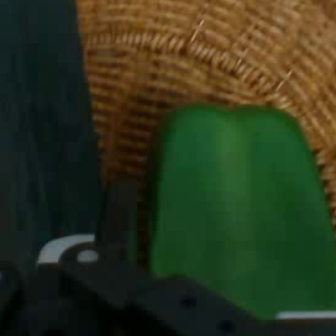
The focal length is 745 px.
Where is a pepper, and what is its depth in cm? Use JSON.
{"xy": [242, 209], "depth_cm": 22.1}
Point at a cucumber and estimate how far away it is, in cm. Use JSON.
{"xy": [15, 63], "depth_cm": 21.6}
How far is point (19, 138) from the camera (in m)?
0.214
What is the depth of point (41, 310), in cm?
12.8
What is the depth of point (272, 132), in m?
0.229
